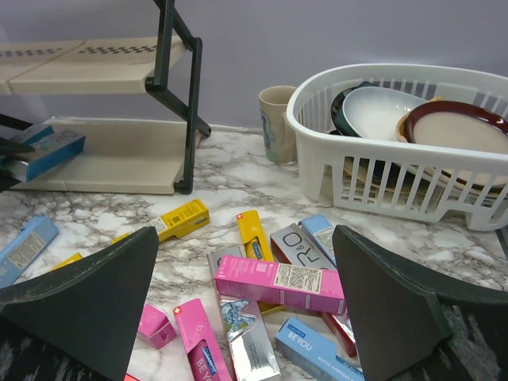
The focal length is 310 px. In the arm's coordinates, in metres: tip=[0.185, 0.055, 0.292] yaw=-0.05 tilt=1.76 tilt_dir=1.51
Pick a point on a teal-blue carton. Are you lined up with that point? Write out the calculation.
Teal-blue carton: at (302, 345)
Spot straight below the gripper: below the picture
Error right in the picture ~ 0.043 m
Error up in the picture ~ 0.056 m
Picture right, in the arm's axes = (cos(yaw), sin(yaw)) = (cos(-0.05), sin(-0.05)) = (0.999, -0.050)
Picture up, in the arm's axes = (-sin(yaw), cos(yaw)) = (0.050, 0.999)
Move = error right * picture right + error up * picture up = 0.043 * (0.999, -0.050) + 0.056 * (0.050, 0.999) = (0.046, 0.054) m
Target = tip + move = (0.185, 0.055) + (0.046, 0.054) = (0.231, 0.109) m
Distance to move = sqrt(0.046**2 + 0.054**2) = 0.071 m
Lined up (within 0.02 m)? 0.071 >= 0.02, so no
